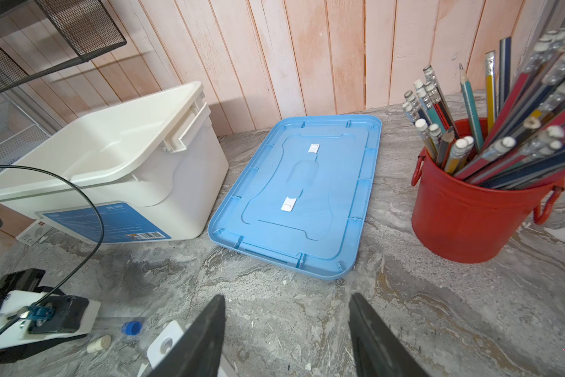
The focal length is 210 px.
[request] Quick sanity check: is the red cup @ x=463, y=212 closer than 40 centimetres to the end effector tips?
[reply] yes
